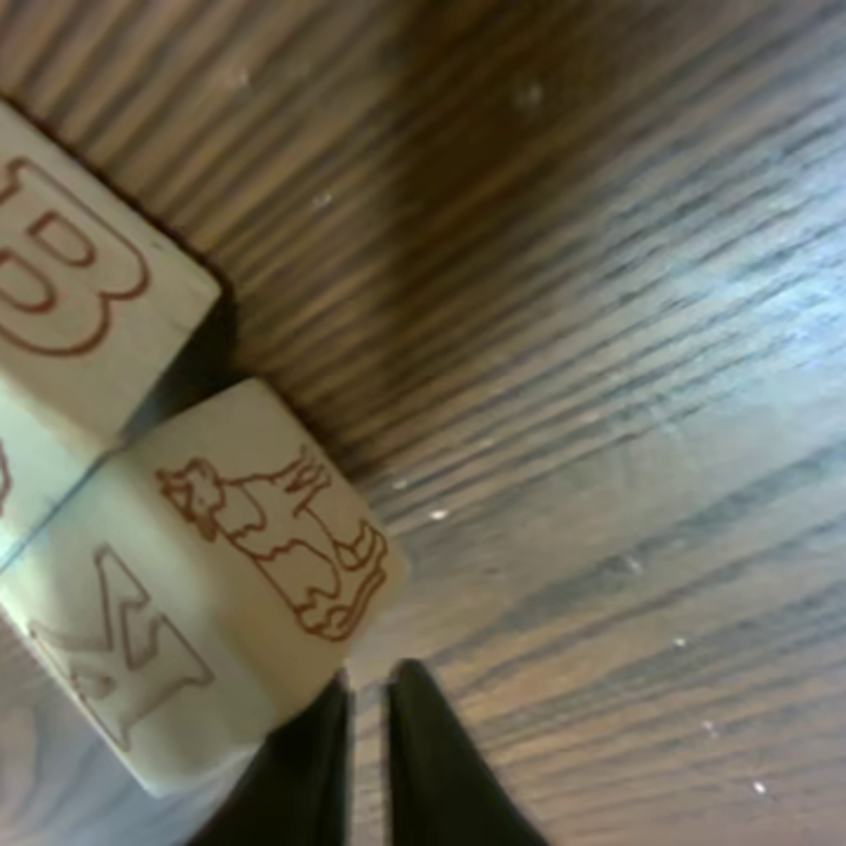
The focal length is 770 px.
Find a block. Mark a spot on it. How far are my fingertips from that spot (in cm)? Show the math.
Where the fingertips would meet: pixel (360, 700), depth ≈ 9.5 cm
Block: pixel (210, 572), depth ≈ 7.5 cm
Ahead = object depth - fingertip depth = 7.5 - 9.5 = -2.0 cm
Right of the fingertips ≈ -1.5 cm
Down from the fingertips ≈ -2.0 cm
Distance = √(ahead² + right² + down²) = √((-2.0)² + (-1.5)² + (-2.0)²) = 3.2 cm
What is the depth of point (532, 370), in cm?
8.6
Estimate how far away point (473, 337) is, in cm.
8.5
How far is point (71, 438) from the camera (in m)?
0.066
